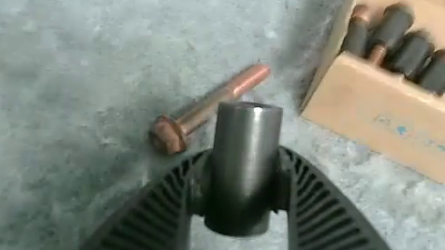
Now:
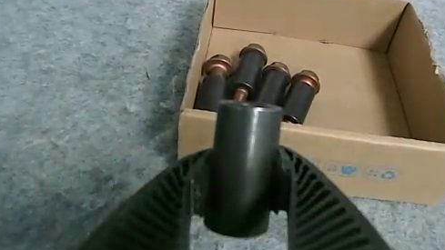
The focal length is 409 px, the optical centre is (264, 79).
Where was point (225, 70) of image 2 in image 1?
[367, 22]
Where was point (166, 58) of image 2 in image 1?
out of view
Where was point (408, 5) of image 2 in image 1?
out of view
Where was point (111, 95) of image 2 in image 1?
[248, 15]
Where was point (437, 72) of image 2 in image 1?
out of view
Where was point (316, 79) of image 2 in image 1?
out of view
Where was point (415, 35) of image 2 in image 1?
out of view
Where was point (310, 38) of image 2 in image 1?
out of view
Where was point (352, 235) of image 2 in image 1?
on the gripper
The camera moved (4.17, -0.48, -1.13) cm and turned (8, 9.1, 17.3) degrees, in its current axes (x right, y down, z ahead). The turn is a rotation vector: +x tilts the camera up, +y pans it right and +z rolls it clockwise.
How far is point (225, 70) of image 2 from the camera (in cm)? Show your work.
Match in image 1: (367, 22)
Lens distortion: small
Corrected for the turn = (367, 22) rotated by (-8, -9.1, -17.3) degrees = (288, 62)
Parallax in x = 288 − 225 = 63 px
Pixels from centre = 288 − 264 = 24 px
Depth = (focal length × move right − pixels from centre × move ahead) / parallax = (409 × 4.17 − 24 × (-1.13)) / 63 = (1705.53 − (-27.12)) / 63 = 1732.65 / 63 = 27.5 cm
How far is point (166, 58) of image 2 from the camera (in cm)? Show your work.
Match in image 1: out of view, so can't triangulate
Estimated depth ≈ 29.6 cm
